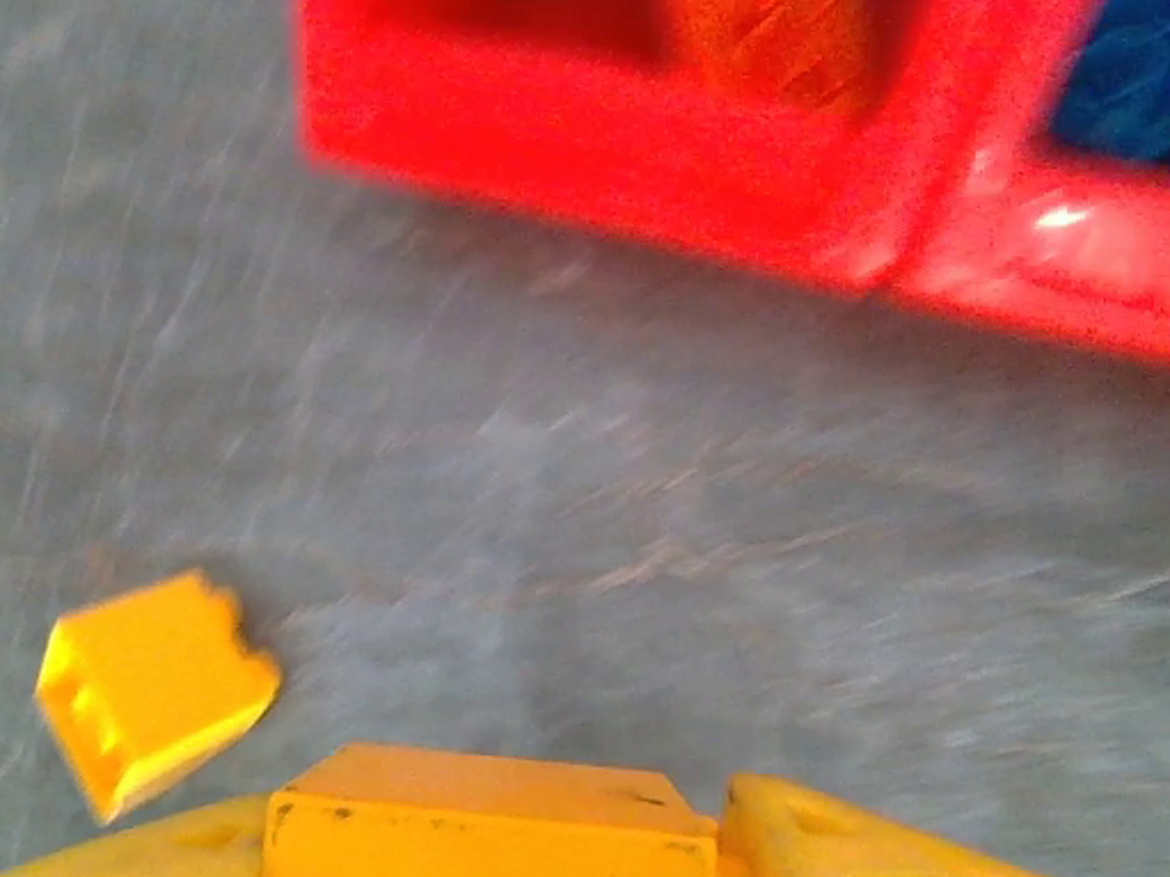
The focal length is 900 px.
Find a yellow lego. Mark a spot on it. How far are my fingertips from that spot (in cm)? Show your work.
Where the fingertips would meet: at (512, 828), depth ≈ 9.3 cm
Yellow lego: at (149, 688), depth ≈ 16.4 cm
Ahead = object depth - fingertip depth = 16.4 - 9.3 = 7.1 cm
Right of the fingertips ≈ -6.6 cm
Down from the fingertips ≈ 0.1 cm
Distance = sqrt(ahead^2 + right^2 + down^2) = sqrt(7.1^2 + (-6.6)^2 + 0.1^2) = 9.7 cm
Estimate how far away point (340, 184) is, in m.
0.21
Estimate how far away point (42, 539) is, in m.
0.20
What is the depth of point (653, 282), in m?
0.20
